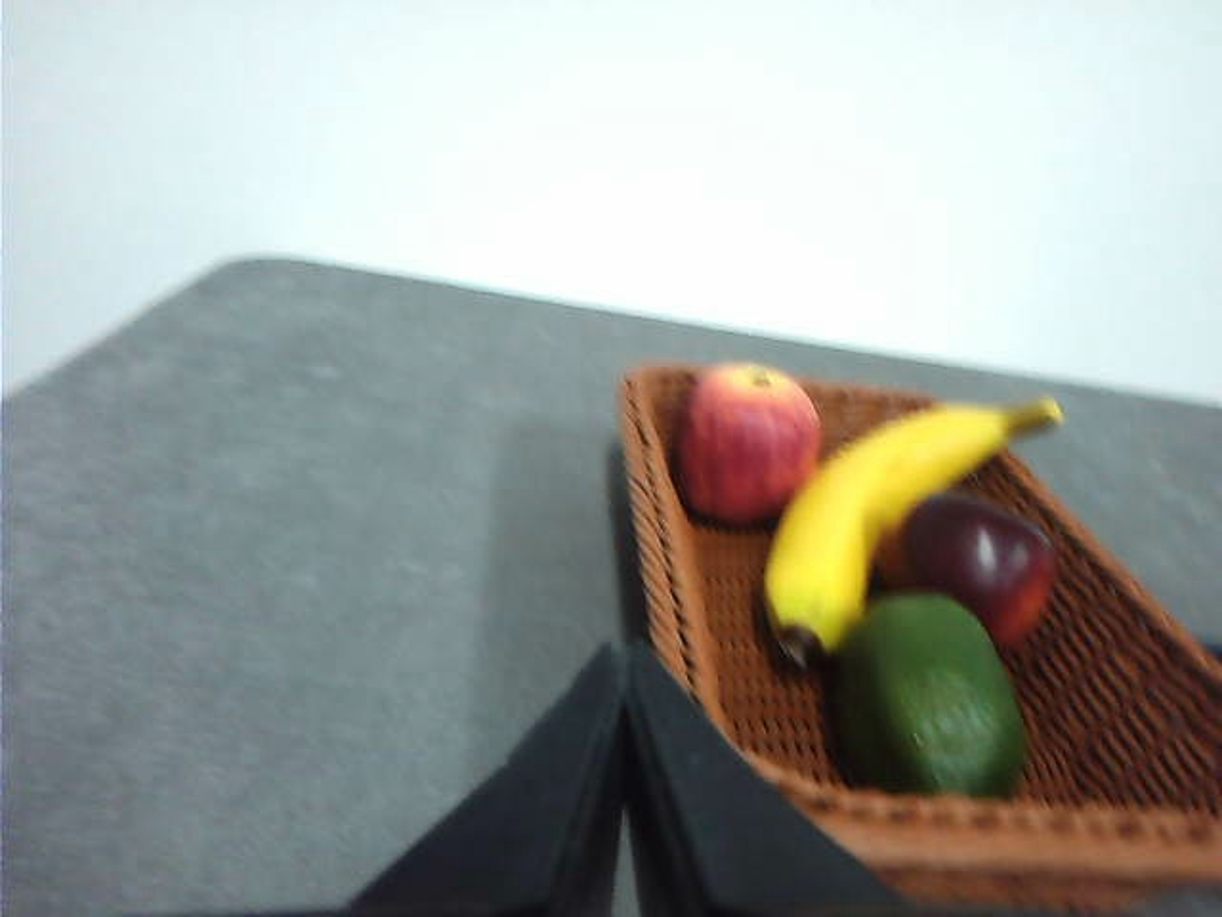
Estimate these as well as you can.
<question>Give me the width of the red apple, please. Report lengths in metres. Format: JSON</question>
<answer>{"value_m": 0.067}</answer>
<question>If I'm looking through this camera, how far away is the yellow curved banana? Report lengths in metres. Format: JSON</question>
<answer>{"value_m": 0.390}</answer>
<question>Any idea how far the dark maroon round fruit at (980, 562) is from the red apple at (749, 440)? Report lengths in metres. Format: JSON</question>
<answer>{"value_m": 0.112}</answer>
<question>From where the camera stands, is the dark maroon round fruit or the red apple closer? Format: JSON</question>
<answer>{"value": "dark maroon round fruit"}</answer>
